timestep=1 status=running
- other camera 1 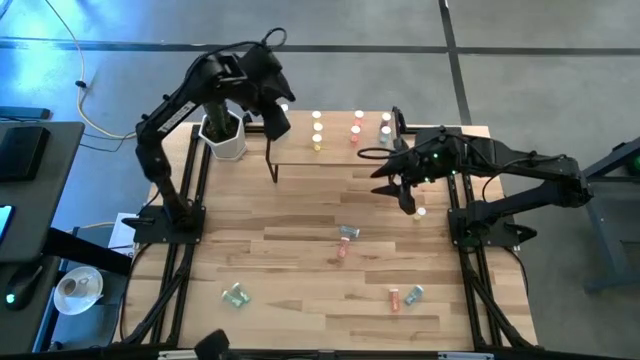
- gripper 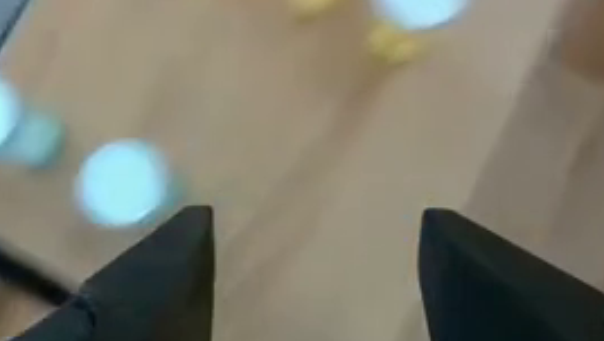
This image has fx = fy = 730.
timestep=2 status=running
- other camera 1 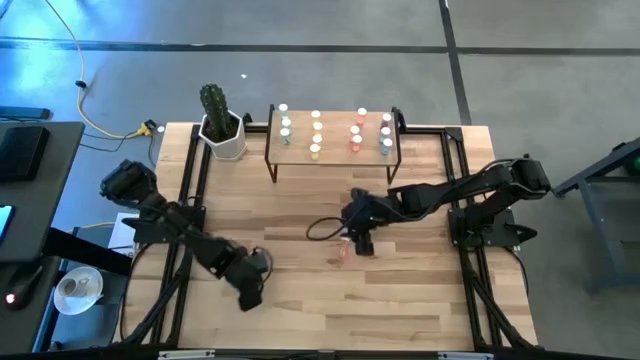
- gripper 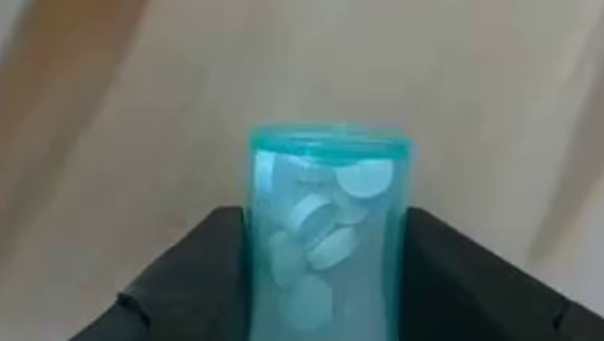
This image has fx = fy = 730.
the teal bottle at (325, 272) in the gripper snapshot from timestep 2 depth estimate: 3.7 in
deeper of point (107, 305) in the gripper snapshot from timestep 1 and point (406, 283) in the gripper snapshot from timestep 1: Point (406, 283) in the gripper snapshot from timestep 1
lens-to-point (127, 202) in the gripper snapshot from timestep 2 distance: 4.4 in
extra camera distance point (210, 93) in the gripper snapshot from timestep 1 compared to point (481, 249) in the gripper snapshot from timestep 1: 7.9 in
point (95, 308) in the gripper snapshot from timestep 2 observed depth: 4.5 in
